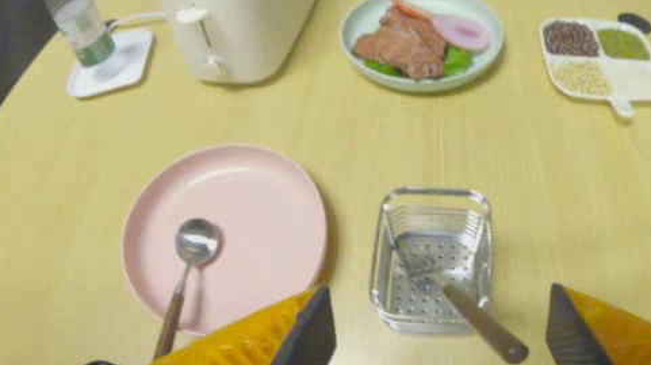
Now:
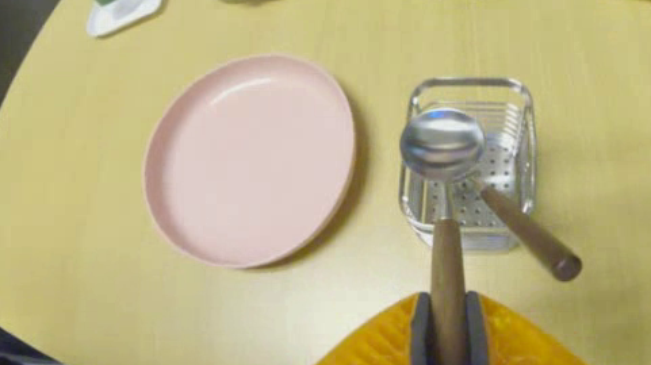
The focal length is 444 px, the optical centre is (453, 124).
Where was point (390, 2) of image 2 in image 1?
[363, 100]
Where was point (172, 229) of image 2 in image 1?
[146, 294]
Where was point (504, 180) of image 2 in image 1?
[462, 275]
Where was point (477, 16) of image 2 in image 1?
[443, 120]
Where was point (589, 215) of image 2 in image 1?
[539, 308]
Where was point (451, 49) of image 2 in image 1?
[417, 150]
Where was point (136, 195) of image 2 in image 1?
[111, 262]
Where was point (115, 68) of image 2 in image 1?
[95, 132]
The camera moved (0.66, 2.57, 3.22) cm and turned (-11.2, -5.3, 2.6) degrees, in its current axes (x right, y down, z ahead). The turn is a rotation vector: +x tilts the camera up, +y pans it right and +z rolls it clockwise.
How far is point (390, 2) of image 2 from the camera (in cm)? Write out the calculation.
Match in image 1: (363, 100)
Lens distortion: too large to triangulate
Estimated depth ~ 46.0 cm
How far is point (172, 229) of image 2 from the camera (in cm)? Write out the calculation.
Match in image 1: (146, 294)
Lens distortion: too large to triangulate
Estimated depth ~ 31.6 cm
